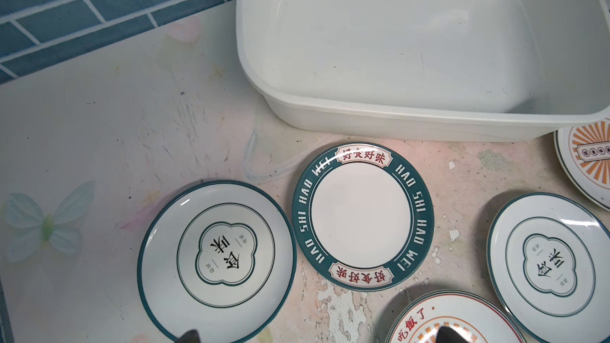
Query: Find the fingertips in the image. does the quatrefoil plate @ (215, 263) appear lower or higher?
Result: Higher.
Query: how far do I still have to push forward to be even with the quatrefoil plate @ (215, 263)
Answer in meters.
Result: 0.168 metres.
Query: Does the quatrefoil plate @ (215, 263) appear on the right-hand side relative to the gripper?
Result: No
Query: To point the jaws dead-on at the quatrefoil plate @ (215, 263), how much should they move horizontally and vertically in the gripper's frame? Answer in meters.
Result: 0.120 metres to the left, 0.106 metres down.
